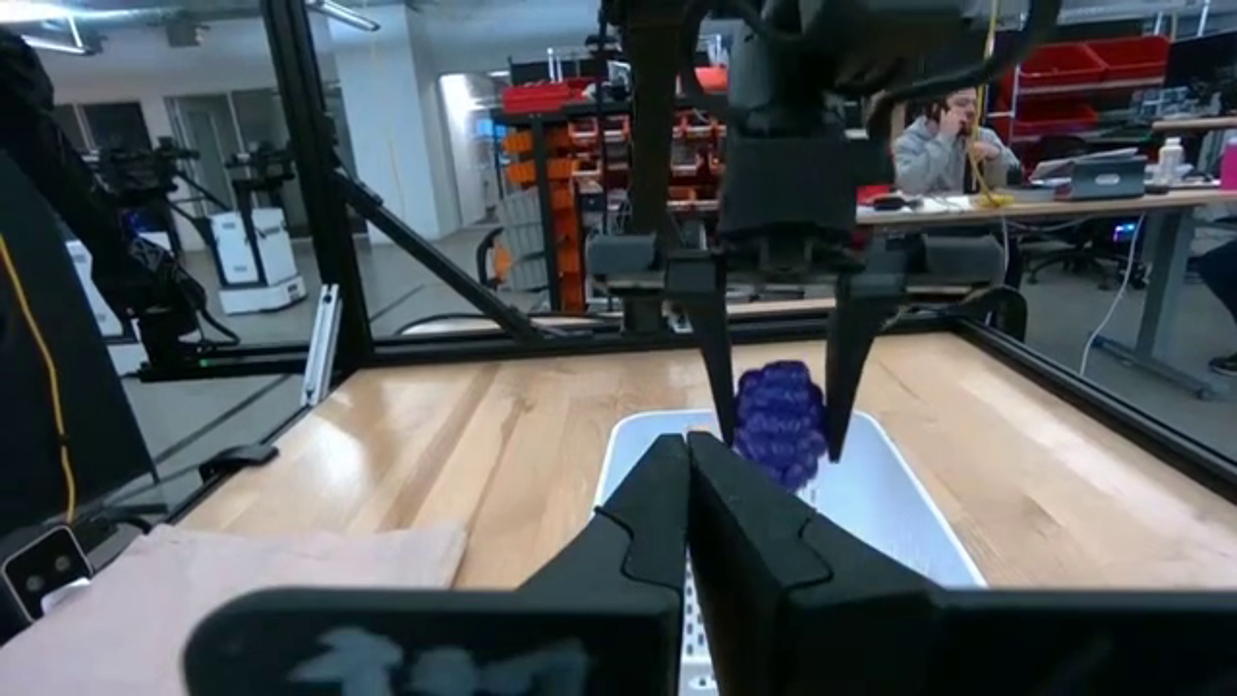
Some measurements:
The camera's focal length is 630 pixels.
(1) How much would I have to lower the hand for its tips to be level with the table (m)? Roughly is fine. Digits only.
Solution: 0.19
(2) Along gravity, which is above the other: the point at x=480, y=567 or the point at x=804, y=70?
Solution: point at x=804, y=70
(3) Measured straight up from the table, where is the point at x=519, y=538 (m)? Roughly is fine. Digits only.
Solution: 0.00
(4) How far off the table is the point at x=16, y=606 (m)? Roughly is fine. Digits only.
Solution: 0.02
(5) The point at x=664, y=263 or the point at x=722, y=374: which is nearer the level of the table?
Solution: point at x=722, y=374
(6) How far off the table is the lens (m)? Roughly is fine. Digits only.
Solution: 0.24
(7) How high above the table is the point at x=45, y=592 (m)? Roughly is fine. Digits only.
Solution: 0.02
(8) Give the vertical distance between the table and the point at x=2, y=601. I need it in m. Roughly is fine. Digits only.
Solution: 0.03
